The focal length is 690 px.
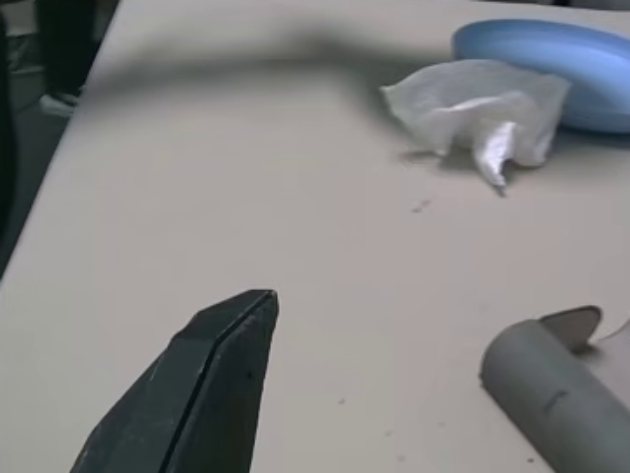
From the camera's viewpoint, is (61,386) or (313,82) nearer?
(61,386)

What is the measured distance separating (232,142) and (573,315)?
0.696ft

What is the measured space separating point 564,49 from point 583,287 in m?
0.329

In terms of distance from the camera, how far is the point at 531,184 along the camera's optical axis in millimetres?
382

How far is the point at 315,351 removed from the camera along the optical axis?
25.7 cm

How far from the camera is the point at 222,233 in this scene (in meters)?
0.314

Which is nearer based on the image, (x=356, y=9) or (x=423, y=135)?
(x=423, y=135)

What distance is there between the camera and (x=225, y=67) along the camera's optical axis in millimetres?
476

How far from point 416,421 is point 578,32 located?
1.489ft

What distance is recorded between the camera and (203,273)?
0.290m

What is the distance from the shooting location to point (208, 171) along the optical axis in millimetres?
358

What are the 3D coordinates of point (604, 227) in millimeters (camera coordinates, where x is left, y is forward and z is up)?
(-152, 350, 5)

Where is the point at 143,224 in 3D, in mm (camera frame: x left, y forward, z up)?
(75, 315, 6)

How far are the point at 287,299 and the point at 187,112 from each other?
0.578 ft

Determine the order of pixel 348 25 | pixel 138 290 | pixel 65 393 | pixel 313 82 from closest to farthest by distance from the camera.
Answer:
pixel 65 393 → pixel 138 290 → pixel 313 82 → pixel 348 25

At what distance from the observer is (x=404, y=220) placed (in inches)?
13.26

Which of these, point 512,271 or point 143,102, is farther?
point 143,102

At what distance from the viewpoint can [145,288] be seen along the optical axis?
0.278 meters

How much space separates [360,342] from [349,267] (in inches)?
1.85

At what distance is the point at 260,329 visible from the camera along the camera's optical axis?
114 mm

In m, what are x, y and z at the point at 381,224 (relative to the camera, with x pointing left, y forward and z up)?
(-0.032, 0.333, 0.006)

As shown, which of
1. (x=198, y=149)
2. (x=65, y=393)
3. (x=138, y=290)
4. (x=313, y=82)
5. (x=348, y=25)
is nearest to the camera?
(x=65, y=393)

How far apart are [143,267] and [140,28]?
28.7 centimetres
